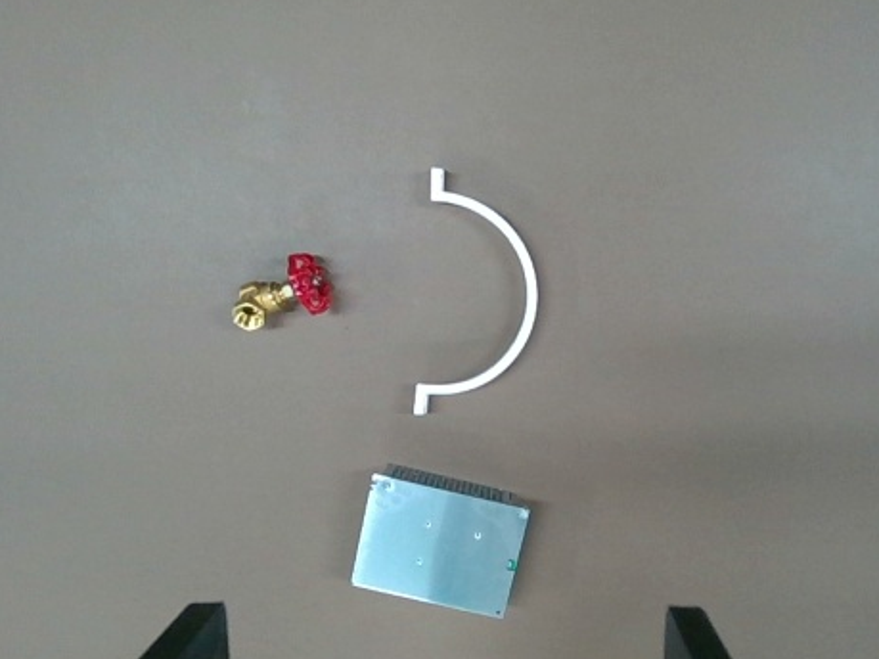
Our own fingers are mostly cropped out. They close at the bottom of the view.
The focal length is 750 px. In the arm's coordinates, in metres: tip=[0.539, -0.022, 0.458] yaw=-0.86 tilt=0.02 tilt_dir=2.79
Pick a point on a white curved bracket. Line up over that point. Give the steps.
White curved bracket: at (424, 391)
Spot straight below the gripper: (493, 385)
Offset right in the image ≈ -0.055 m
Offset up in the image ≈ -0.001 m
Image right, in the arm's axes = (cos(yaw), sin(yaw)) = (cos(-0.86), sin(-0.86)) = (0.652, -0.758)
Image up, in the arm's axes = (-sin(yaw), cos(yaw)) = (0.758, 0.652)
Move = offset right × image right + offset up × image up = -0.055 × (0.652, -0.758) + (-0.001) × (0.758, 0.652) = (-0.037, 0.041) m
Target = tip + move = (0.539, -0.022) + (-0.037, 0.041) = (0.502, 0.019) m
Length of the move = √((-0.037)² + 0.041²) = 0.055 m
Already lined up (within 0.02 m)? 0.055 ≥ 0.02, so no
